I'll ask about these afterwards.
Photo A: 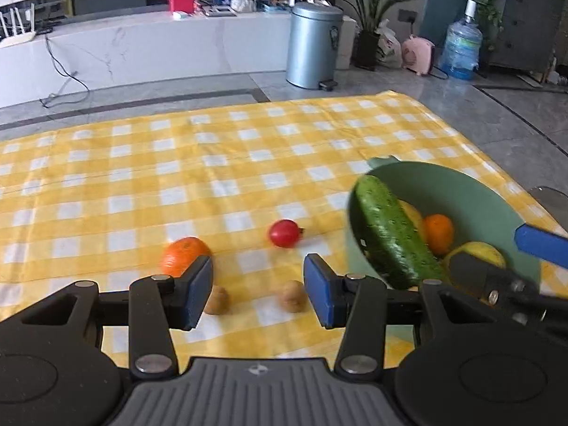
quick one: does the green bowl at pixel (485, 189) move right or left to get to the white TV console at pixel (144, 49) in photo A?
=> Left
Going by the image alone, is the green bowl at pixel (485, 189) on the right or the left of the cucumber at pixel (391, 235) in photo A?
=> Right
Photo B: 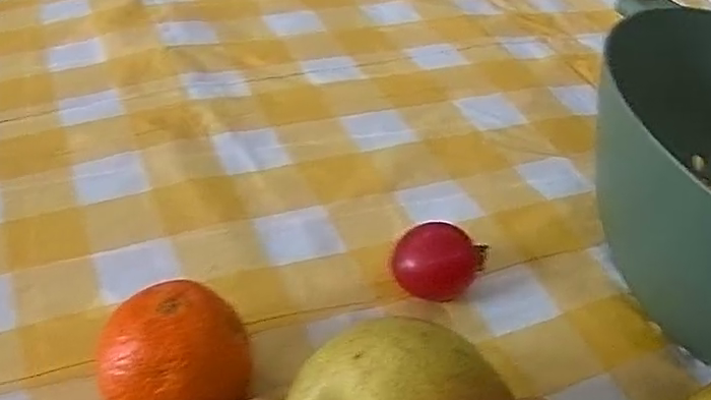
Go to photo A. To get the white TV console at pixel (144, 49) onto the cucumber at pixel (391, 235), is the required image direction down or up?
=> Down
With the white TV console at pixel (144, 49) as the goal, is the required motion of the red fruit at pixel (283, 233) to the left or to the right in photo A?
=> Left
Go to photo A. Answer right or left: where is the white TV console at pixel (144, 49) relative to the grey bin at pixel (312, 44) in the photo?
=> Left
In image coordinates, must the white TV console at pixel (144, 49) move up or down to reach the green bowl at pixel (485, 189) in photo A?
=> Down
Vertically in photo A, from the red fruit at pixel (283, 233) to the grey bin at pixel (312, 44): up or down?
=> Up
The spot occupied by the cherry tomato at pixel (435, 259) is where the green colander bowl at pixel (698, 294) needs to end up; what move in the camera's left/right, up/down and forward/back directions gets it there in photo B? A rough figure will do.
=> 8 centimetres left, then 1 centimetre up, then 3 centimetres forward
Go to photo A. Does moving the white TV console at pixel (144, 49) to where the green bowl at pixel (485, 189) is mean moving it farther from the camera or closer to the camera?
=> Closer
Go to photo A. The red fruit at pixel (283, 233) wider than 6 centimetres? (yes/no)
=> No
